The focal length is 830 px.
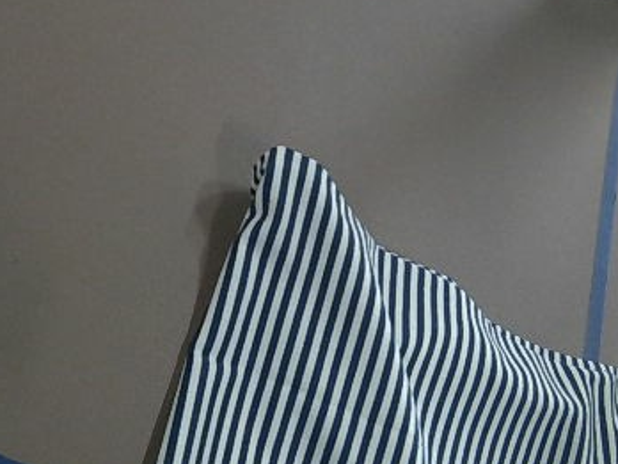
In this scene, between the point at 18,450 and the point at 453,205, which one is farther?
the point at 453,205

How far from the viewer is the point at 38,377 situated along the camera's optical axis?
266mm

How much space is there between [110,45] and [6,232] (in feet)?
0.293

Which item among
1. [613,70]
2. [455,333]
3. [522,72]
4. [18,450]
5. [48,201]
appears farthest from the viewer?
[613,70]

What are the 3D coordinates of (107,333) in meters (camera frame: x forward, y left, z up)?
(0.283, 0.070, -0.035)

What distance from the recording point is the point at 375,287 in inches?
12.81

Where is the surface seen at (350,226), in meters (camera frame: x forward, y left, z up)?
(0.329, -0.016, 0.002)

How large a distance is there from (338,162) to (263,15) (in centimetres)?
7.3

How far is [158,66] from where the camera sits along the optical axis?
0.329m

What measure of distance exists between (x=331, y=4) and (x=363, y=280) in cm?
14.1

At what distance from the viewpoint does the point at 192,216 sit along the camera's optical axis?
317mm

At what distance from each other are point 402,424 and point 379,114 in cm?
14.5

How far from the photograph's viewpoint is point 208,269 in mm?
313

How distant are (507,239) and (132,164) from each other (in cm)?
18.8

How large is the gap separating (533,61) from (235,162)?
200 mm

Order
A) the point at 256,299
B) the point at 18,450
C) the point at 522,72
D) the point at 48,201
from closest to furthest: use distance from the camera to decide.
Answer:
the point at 18,450 < the point at 48,201 < the point at 256,299 < the point at 522,72

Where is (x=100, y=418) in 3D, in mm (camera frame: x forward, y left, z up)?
(272, 70, -63)

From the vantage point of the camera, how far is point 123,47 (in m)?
0.323

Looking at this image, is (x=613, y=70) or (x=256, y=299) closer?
(x=256, y=299)

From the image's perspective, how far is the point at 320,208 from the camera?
324 mm

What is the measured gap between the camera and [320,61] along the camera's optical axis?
375 mm

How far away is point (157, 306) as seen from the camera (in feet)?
0.973

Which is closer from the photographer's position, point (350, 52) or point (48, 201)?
point (48, 201)
